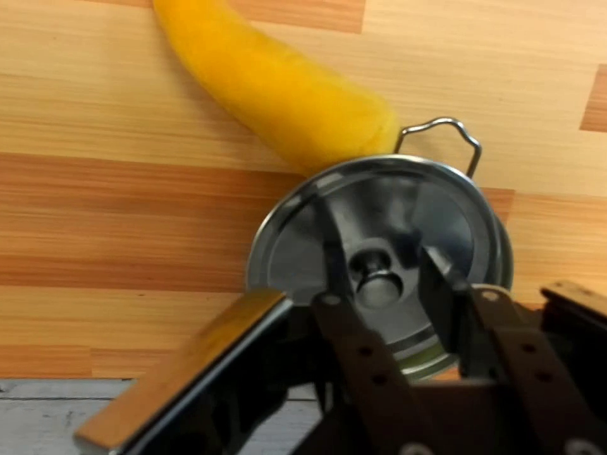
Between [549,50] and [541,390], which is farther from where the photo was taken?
[549,50]

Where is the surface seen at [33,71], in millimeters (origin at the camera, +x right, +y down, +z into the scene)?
(-104, -60, 181)

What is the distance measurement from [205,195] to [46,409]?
0.122m

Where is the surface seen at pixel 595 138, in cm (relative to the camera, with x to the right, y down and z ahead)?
(13.5, -4.1, 21.2)

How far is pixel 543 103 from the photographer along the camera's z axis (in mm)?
204

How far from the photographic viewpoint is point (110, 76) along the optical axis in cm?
18.4

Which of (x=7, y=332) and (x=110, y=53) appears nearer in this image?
(x=110, y=53)

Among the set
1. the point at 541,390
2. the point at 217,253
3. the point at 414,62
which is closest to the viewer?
the point at 541,390

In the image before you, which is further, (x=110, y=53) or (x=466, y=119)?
(x=466, y=119)

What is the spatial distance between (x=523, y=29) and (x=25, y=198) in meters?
0.220

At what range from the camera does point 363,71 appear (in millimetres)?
192

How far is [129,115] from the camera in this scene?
190 mm

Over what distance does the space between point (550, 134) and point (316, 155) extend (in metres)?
0.120

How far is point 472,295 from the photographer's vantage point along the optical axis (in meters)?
0.124

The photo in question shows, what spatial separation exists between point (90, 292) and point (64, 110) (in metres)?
0.082

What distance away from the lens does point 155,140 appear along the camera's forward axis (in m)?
0.194

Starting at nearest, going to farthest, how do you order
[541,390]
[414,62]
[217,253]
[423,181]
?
[541,390] → [423,181] → [414,62] → [217,253]

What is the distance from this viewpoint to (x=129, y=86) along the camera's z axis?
18.6 centimetres

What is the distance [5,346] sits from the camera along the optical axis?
0.723 feet

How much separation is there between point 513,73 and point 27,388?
0.264m

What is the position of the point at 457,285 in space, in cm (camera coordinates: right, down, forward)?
(4.4, 1.7, 13.3)

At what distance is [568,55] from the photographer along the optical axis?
0.648 ft

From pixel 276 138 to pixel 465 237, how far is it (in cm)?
8.0
